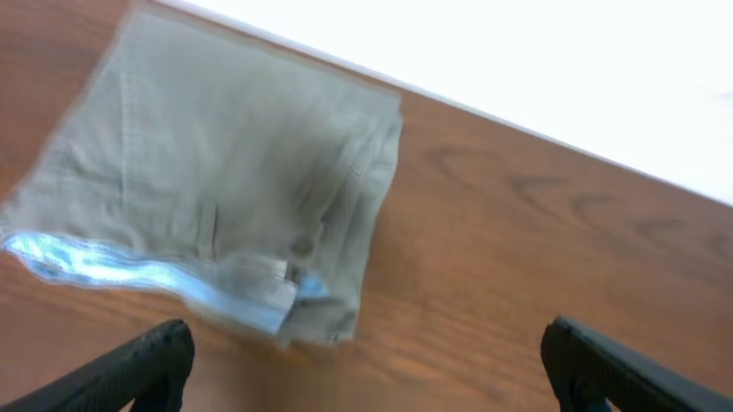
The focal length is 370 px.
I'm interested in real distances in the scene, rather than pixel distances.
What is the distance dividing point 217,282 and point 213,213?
6.3cm

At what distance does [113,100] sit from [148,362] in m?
0.299

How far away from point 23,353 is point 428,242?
332mm

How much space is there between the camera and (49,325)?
26.0 centimetres

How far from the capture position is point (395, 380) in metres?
0.315

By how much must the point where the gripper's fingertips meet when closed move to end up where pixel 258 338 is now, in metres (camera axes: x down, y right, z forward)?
(0.072, -0.089, 0.202)

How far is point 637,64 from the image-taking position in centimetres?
41.0

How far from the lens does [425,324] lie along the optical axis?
1.134 ft

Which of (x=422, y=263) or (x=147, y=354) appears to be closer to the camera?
(x=147, y=354)

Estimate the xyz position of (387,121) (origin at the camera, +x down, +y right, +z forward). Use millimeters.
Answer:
(-87, 18, 379)

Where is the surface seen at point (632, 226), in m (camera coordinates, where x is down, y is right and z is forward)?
(0.026, 0.354, 0.497)

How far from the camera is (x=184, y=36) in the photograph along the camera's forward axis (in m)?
0.352

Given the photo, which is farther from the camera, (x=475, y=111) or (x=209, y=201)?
(x=475, y=111)

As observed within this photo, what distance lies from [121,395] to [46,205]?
0.767ft

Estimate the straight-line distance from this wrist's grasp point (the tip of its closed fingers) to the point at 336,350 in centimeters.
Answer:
23.5

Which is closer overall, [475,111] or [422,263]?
[422,263]

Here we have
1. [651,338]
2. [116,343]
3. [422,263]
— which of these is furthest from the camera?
[651,338]

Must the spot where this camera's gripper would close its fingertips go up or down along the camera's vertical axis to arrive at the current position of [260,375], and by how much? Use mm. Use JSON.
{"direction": "down", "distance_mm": 97}

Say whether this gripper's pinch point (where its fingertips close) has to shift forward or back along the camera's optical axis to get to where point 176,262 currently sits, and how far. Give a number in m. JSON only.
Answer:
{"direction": "forward", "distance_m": 0.169}

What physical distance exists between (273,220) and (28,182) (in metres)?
0.160

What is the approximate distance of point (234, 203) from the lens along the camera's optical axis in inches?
12.35

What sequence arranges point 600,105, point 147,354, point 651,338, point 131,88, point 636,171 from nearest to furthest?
point 147,354 < point 131,88 < point 651,338 < point 600,105 < point 636,171

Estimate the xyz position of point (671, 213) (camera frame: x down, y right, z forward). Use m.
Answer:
(0.009, 0.439, 0.535)

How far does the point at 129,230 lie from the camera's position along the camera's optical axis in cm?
26.0

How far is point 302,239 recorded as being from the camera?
0.299 m

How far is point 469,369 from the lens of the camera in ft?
1.111

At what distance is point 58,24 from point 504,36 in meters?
0.464
